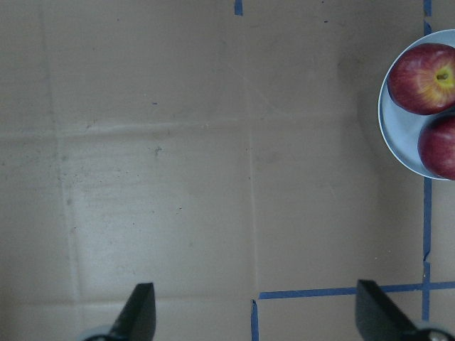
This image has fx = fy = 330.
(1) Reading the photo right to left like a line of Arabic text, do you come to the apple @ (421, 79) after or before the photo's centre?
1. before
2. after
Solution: 1
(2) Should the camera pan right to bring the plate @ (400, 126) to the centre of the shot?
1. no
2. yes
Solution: 2
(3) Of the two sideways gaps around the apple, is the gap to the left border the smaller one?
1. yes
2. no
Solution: 2
